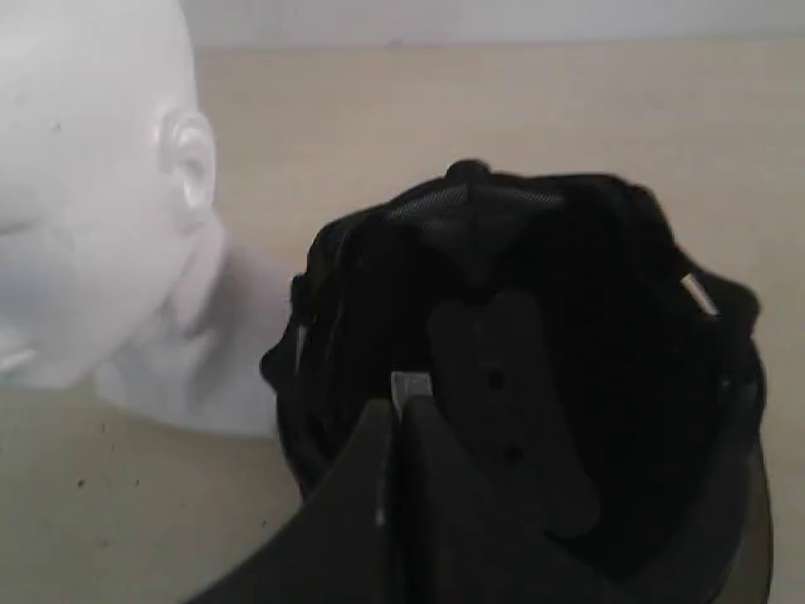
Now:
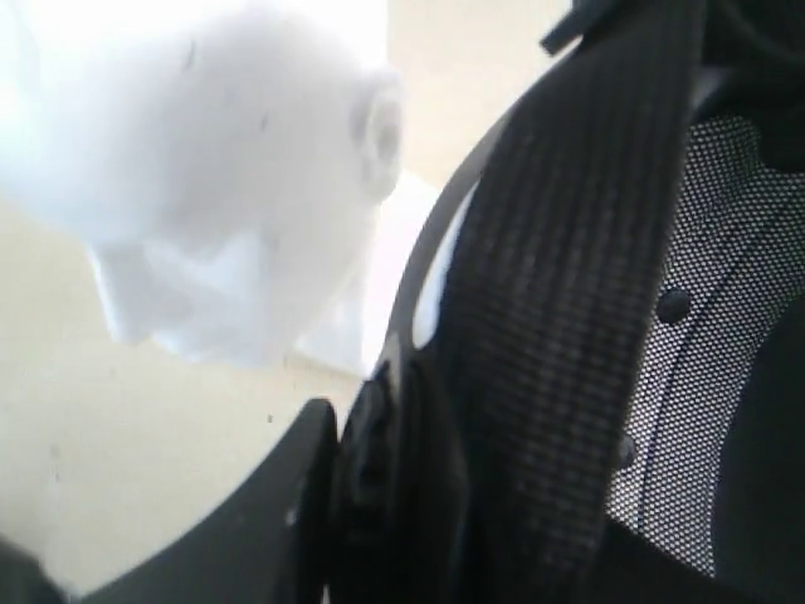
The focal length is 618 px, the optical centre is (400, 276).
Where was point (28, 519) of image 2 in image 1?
out of view
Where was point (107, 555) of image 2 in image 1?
out of view
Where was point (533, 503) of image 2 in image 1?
on the gripper
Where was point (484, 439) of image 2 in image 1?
on the gripper
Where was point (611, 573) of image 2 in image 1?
on the gripper
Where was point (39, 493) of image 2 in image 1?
out of view
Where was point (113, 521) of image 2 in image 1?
out of view
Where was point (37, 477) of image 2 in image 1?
out of view
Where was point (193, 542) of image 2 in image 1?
on the gripper
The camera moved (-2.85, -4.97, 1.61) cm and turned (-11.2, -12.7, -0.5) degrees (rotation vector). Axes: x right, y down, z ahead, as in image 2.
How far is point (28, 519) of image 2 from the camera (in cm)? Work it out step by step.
Match in image 1: out of view, so can't triangulate
Estimated depth ≈ 54.7 cm
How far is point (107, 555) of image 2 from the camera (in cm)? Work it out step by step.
Match in image 1: out of view, so can't triangulate
Estimated depth ≈ 51.0 cm
